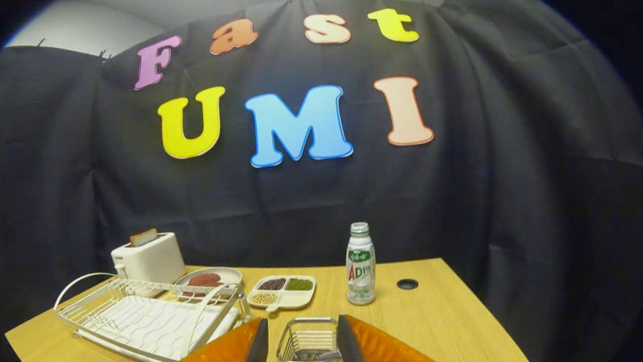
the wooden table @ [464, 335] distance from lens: 12 inches
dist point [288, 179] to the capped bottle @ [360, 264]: 18 inches
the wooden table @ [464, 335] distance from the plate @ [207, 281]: 26 inches
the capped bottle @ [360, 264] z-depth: 18 inches
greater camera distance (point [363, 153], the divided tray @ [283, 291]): Point [363, 153]
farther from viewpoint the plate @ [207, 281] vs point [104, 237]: Point [104, 237]
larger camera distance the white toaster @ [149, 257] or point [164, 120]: Point [164, 120]
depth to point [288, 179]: 33 inches
